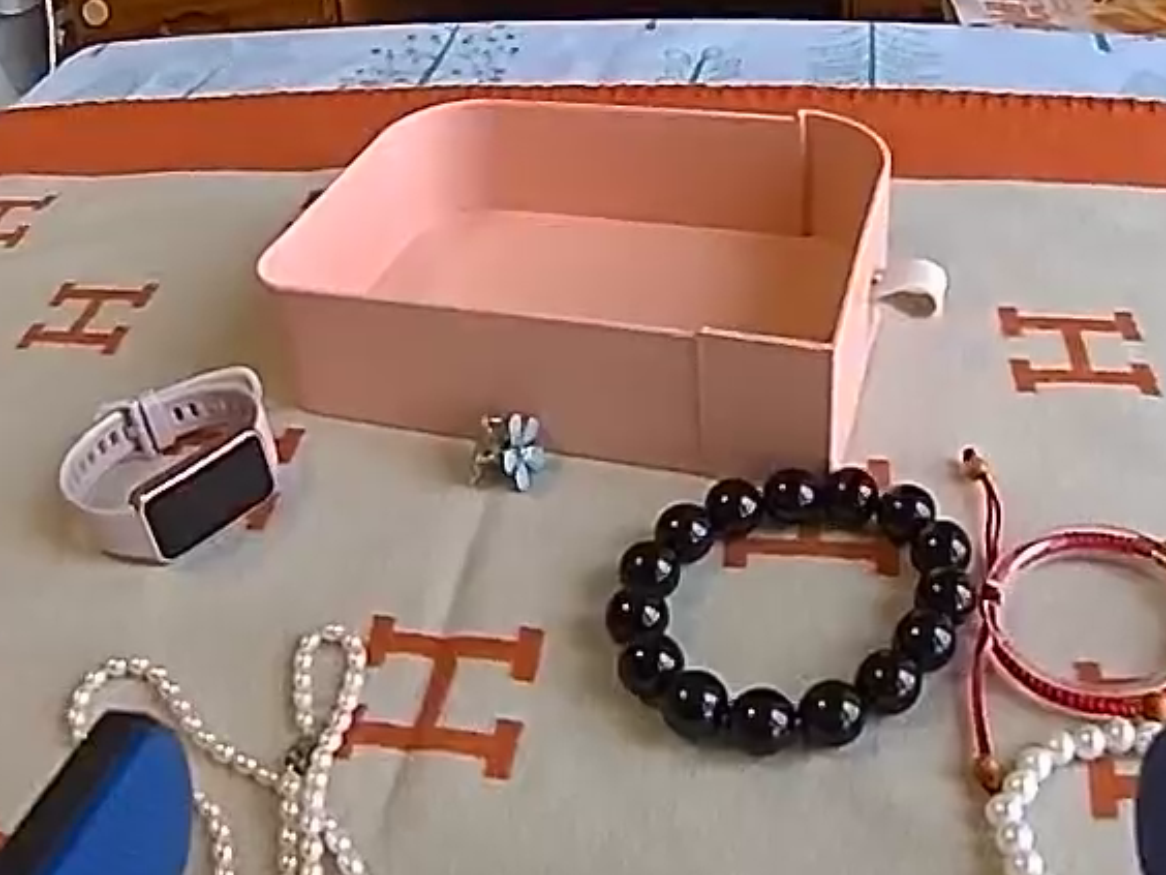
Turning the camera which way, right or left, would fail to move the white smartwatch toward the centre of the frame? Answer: right
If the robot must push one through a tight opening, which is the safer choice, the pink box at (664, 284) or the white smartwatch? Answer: the white smartwatch
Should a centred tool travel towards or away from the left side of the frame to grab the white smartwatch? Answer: towards
